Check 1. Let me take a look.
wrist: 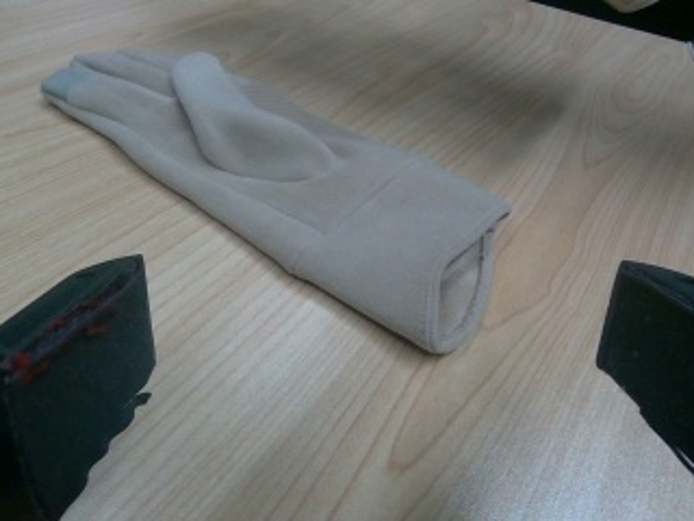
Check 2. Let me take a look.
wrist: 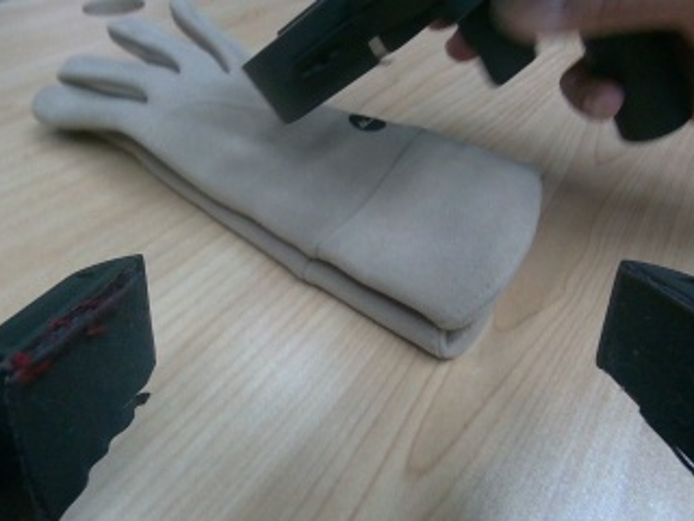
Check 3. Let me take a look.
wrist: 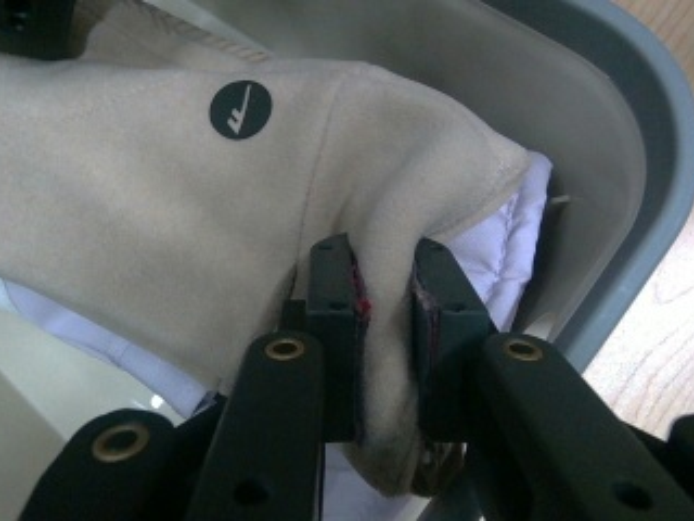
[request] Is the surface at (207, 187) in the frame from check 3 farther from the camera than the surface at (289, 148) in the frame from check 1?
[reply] no
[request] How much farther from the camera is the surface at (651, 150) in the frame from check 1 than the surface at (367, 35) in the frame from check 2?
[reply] 5 inches
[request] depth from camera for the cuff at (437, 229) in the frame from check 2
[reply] roughly 6 inches
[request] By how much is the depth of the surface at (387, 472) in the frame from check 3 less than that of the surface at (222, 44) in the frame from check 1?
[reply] 9 inches
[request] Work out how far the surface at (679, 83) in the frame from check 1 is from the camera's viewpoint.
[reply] roughly 13 inches
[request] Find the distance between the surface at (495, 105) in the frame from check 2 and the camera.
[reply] roughly 11 inches
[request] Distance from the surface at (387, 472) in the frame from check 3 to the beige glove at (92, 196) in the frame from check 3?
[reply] roughly 4 inches
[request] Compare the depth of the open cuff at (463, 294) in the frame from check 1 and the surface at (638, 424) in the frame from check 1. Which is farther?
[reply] the open cuff at (463, 294) in the frame from check 1
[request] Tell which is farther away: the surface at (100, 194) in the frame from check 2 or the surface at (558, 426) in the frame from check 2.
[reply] the surface at (100, 194) in the frame from check 2
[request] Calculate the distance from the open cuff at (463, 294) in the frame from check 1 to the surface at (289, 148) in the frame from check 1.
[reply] roughly 4 inches
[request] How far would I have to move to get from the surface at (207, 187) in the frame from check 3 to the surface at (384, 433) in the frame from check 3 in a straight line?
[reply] roughly 3 inches
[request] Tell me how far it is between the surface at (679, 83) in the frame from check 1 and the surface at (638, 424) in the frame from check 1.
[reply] roughly 11 inches
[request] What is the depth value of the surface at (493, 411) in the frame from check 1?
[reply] roughly 5 inches
